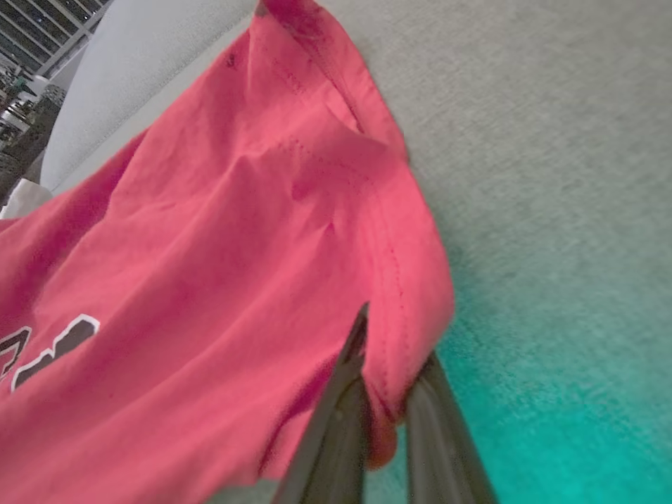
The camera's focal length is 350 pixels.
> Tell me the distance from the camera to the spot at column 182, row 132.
18.6 centimeters.
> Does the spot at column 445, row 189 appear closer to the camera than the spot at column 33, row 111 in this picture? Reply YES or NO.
YES.
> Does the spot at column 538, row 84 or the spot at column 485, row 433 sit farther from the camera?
The spot at column 538, row 84.
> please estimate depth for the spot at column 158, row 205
18.4 centimeters.
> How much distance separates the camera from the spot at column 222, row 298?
14.5 centimeters.
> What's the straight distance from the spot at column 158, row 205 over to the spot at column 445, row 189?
14.2 centimeters.
